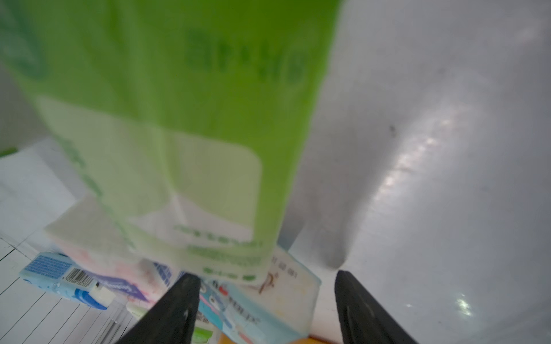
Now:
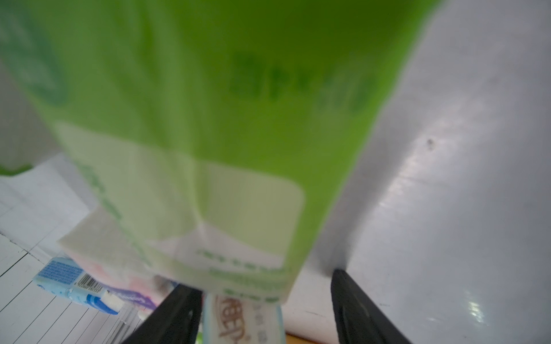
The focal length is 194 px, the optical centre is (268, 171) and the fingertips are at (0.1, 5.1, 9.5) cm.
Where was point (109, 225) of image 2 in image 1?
[96, 213]
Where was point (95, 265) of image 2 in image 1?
[81, 251]
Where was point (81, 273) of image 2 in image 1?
[69, 268]
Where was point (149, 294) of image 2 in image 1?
[136, 281]
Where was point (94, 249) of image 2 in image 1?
[80, 236]
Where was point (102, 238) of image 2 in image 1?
[87, 225]
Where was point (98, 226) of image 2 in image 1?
[85, 214]
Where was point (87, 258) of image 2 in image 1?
[73, 244]
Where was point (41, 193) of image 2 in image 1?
[27, 184]
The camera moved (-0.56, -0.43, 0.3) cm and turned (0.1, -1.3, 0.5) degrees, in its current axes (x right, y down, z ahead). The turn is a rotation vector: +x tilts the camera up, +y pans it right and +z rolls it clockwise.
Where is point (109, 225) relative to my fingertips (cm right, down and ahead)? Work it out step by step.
Same point in image 1: (96, 213)
Lens distortion: small
Corrected for the turn = (96, 213) rotated by (-0.1, 1.3, -0.5) degrees = (104, 214)
Shift in y = 214 - 225 = -11 px
Pixels from centre = 214 - 171 = 43 px
Depth = (focal length * move down - pixels from centre * move ahead) / shift = (194 * (-0.43) - 43 * 0.3) / (-11) = (-83.42 - 12.9) / (-11) = -96.32 / (-11) = 8.8 cm
Right of the camera = (x - centre x) * depth / focal length = (109 - 268) * 8.8 / 194 = -7.2 cm
Down from the camera = (y - centre y) * depth / focal length = (225 - 171) * 8.8 / 194 = 2.4 cm
From the fingertips = (right, down, depth) - fingertips = (-7.2, 2.4, 8.8) - (0.1, 5.1, 9.5) = (-7.3, -2.7, -0.7) cm
Is that point where the fingertips would close? no
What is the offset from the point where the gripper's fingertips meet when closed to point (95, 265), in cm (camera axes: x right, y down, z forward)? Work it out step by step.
Same point in image 1: (81, 251)
Lens distortion: small, but non-square pixels can throw off triangulation
Depth by eye: about 8.4 cm
Right of the camera: about -7.6 cm
Down from the camera: about 3.8 cm
From the fingertips = (right, down, depth) - fingertips = (-7.6, 3.8, 8.4) - (0.1, 5.1, 9.5) = (-7.7, -1.3, -1.1) cm
Is that point where the fingertips would close? no
